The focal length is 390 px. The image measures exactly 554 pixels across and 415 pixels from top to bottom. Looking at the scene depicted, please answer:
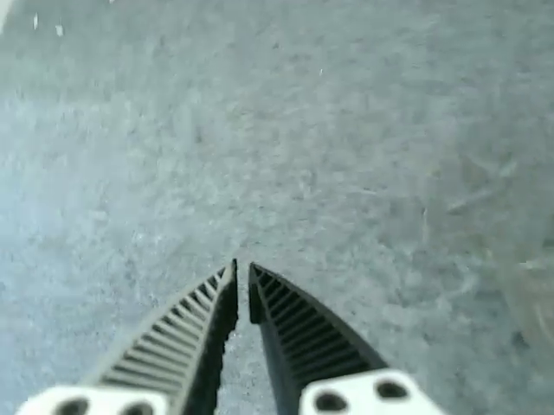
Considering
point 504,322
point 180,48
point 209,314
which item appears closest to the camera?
point 209,314

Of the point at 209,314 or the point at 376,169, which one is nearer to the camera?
the point at 209,314

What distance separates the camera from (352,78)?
0.27 metres

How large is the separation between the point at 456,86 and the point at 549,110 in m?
0.06

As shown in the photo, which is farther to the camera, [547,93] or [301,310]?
[547,93]

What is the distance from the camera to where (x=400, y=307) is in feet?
0.79

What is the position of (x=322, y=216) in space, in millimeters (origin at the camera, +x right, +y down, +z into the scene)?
(31, 4, 262)

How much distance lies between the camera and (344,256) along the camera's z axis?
9.97 inches

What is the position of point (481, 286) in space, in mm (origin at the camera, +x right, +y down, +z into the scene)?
(121, 45, 232)

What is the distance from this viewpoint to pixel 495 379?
8.74 inches

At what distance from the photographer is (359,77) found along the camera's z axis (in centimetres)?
27.3

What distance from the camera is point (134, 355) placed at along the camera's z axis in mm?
87

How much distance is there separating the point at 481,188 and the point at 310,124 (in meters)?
0.12

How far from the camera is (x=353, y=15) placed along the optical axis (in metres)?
0.28

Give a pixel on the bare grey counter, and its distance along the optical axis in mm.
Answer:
(346,130), 268 mm

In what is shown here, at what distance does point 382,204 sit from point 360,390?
0.19 metres

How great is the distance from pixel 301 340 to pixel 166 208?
218 mm

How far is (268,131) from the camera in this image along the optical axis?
0.28m
